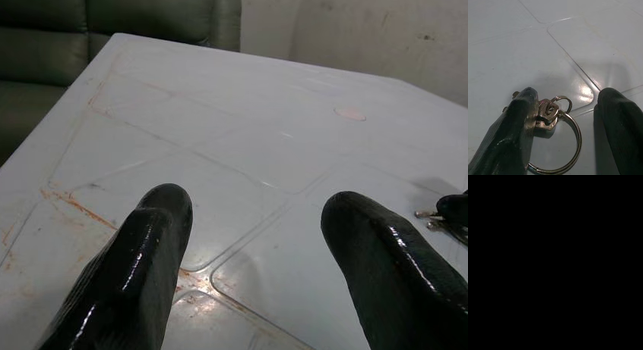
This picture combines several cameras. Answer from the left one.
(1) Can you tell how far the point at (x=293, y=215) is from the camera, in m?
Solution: 0.226
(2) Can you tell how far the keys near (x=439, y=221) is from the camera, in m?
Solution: 0.251
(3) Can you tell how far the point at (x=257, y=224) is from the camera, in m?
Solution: 0.211
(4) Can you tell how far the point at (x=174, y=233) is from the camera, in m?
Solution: 0.084
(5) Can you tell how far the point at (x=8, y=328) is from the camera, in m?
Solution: 0.126
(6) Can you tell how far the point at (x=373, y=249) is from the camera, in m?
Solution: 0.074
